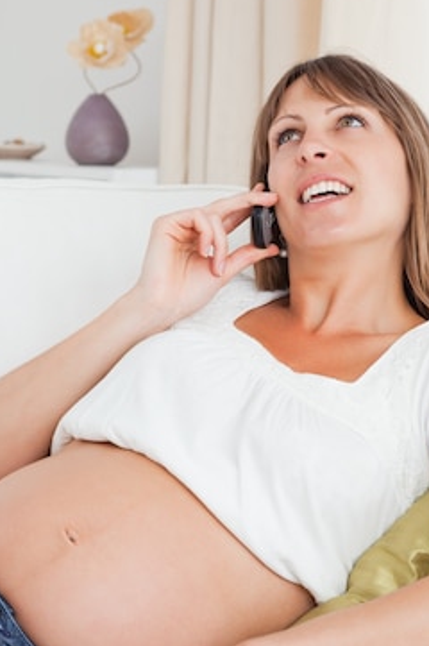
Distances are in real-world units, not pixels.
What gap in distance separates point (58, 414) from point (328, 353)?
0.32 metres

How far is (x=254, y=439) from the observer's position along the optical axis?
146 cm

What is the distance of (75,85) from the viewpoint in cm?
415

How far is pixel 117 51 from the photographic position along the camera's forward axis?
132 inches

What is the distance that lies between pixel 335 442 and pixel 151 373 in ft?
0.75

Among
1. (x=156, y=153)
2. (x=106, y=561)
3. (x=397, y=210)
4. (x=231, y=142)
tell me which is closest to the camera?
(x=106, y=561)

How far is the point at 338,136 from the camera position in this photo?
5.47ft

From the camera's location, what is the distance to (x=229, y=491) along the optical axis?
144 cm

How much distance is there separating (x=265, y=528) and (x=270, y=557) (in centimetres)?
3

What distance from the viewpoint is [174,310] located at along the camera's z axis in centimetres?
171

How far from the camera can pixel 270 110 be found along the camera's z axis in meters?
1.77

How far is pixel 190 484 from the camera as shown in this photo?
1442mm

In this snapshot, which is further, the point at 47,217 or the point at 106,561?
the point at 47,217

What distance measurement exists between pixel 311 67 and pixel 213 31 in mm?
1346

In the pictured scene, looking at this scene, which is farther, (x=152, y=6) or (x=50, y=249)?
(x=152, y=6)

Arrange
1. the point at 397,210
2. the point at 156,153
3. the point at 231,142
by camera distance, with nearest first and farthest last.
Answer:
the point at 397,210, the point at 231,142, the point at 156,153

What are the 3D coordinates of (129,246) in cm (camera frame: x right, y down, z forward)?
(-11, -10, 190)

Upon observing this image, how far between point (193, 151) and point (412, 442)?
68.9 inches

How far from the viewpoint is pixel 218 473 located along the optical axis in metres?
1.45

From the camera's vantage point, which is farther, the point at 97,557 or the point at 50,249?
the point at 50,249

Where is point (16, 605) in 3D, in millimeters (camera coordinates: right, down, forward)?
(-191, 273, 1411)

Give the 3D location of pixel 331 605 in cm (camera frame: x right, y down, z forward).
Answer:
(11, 26, 137)

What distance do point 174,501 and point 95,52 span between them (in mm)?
2083
